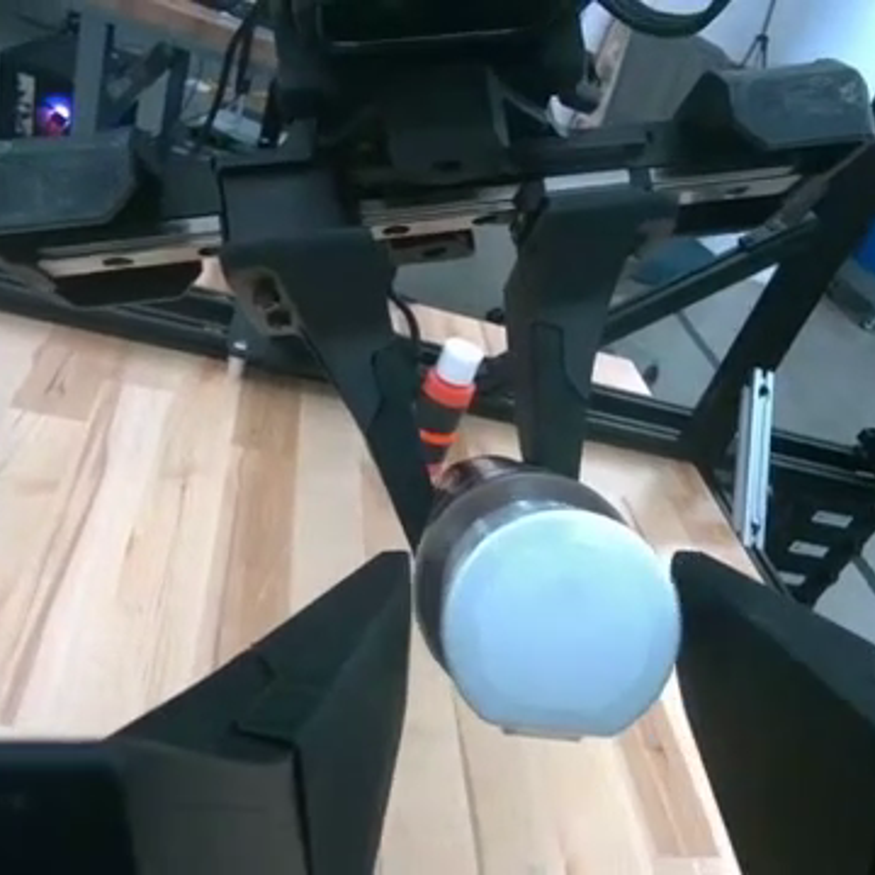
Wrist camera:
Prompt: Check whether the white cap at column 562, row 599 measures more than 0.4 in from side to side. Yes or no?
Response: yes

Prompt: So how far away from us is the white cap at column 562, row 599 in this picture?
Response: 87 mm

